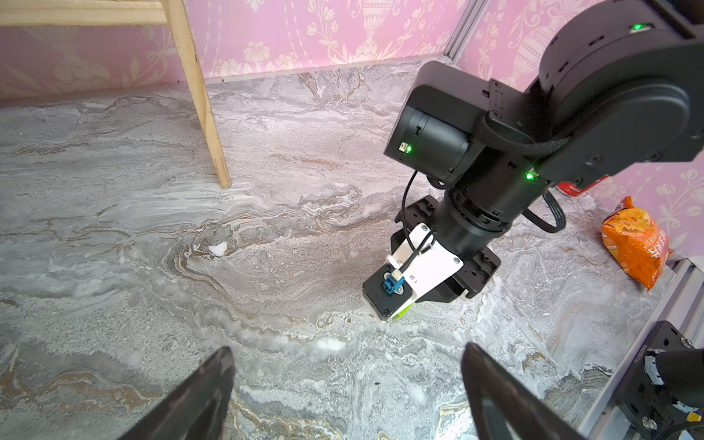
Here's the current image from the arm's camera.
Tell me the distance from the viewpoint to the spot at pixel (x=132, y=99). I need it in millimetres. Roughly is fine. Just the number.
407

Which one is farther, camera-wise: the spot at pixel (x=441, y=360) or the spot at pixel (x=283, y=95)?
spot at pixel (x=283, y=95)

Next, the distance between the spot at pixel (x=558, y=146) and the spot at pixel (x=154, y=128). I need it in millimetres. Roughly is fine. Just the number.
500

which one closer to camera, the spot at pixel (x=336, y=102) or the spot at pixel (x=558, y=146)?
spot at pixel (x=558, y=146)

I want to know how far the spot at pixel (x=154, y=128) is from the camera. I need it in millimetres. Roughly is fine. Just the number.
387

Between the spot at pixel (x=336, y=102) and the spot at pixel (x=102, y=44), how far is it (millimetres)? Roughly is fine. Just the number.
382

